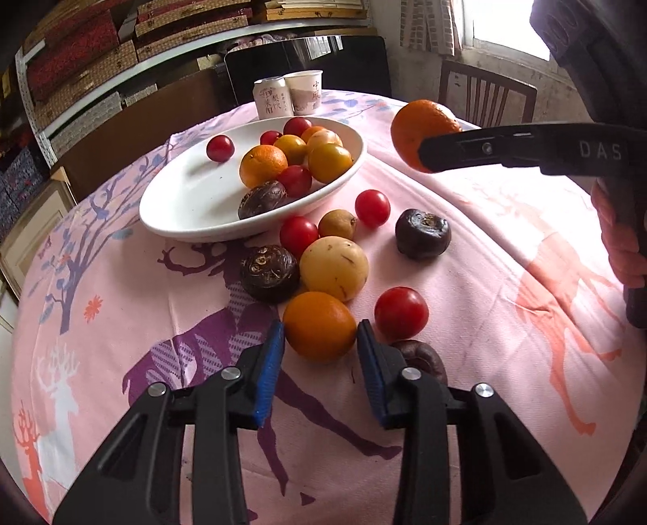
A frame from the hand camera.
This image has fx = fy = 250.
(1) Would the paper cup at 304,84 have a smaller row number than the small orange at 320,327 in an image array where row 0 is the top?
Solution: Yes.
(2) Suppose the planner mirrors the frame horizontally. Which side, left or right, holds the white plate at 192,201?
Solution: Right.
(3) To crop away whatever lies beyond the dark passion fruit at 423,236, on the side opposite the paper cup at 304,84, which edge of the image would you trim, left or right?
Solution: Right.
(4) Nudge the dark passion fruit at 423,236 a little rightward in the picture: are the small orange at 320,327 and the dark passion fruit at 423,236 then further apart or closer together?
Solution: Further apart.
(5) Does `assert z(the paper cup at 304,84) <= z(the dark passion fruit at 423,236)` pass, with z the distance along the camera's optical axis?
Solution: No.
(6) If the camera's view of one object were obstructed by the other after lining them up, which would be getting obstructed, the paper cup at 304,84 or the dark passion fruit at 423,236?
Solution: The paper cup.
